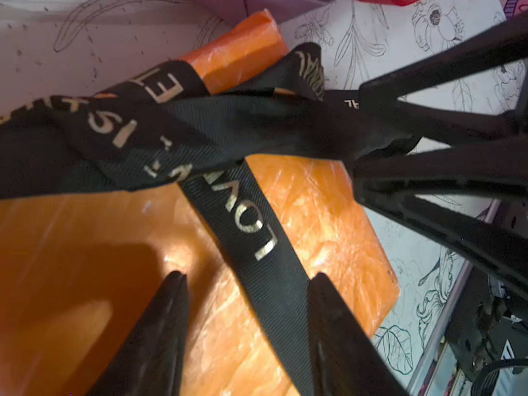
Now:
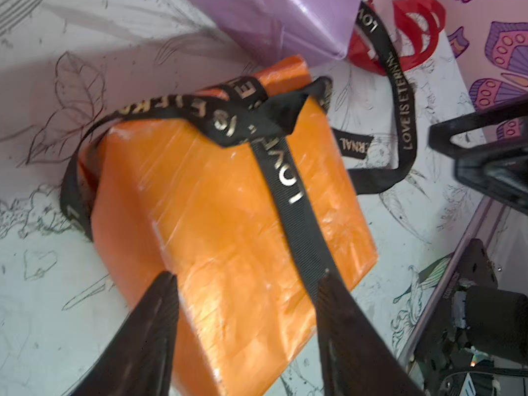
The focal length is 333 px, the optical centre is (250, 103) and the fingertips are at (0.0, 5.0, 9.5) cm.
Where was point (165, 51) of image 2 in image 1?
[71, 26]
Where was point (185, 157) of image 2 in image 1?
[46, 234]
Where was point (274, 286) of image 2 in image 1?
[237, 392]
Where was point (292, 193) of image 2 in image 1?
[259, 243]
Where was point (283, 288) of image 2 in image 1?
[254, 392]
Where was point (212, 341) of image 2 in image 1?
out of view
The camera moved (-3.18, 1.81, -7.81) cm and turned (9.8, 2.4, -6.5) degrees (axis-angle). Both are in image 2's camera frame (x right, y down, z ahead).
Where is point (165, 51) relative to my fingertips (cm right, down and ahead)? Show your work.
Same point in image 1: (71, 26)
Lens distortion: small
Without the rotation = (71, 26) rotated by (-9.8, -2.4, 6.5) degrees = (65, 63)
Parallax in x = 65 - 165 = -100 px
Pixels from centre = 65 - 250 = -185 px
Depth = (focal length × move right - pixels from centre × move ahead) / parallax = (333 × (-3.18) - (-185) × (-7.81)) / (-100) = (-1058.94 - 1444.85) / (-100) = -2503.79 / (-100) = 25.0 cm
Right of the camera ≈ -6.3 cm
Down from the camera ≈ -3.7 cm
From the fingertips = (right, down, depth) - fingertips = (-6.3, -3.7, 25.0) - (0.0, 5.0, 9.5) = (-6.3, -8.7, 15.5) cm
Between the fingers? no
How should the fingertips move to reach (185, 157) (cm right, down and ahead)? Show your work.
Same point in image 1: (46, 234)
Lens distortion: small
Without the rotation = (46, 234) rotated by (-9.8, -2.4, 6.5) degrees = (-11, 282)
Parallax in x = -11 - 185 = -196 px
Pixels from centre = -11 - 250 = -261 px
Depth = (focal length × move right - pixels from centre × move ahead) / parallax = (333 × (-3.18) - (-261) × (-7.81)) / (-196) = (-1058.94 - 2038.41) / (-196) = -3097.35 / (-196) = 15.8 cm
Right of the camera ≈ -3.1 cm
Down from the camera ≈ 2.4 cm
From the fingertips = (right, down, depth) - fingertips = (-3.1, 2.4, 15.8) - (0.0, 5.0, 9.5) = (-3.1, -2.6, 6.3) cm
Between the fingers? no
